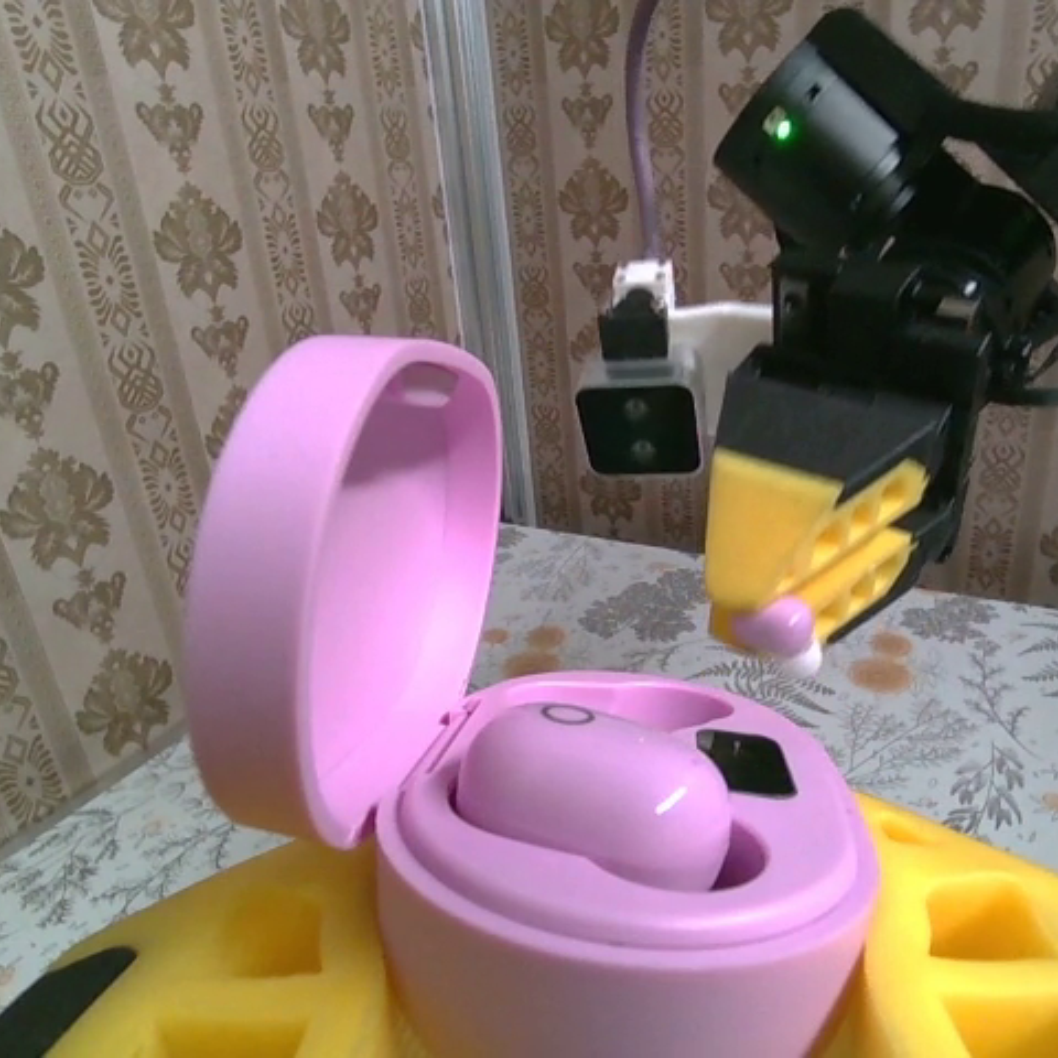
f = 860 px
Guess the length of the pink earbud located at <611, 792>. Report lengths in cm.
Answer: roughly 2.2 cm
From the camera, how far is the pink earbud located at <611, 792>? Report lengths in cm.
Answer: roughly 6.4 cm
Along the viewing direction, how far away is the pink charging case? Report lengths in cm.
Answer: roughly 6.0 cm
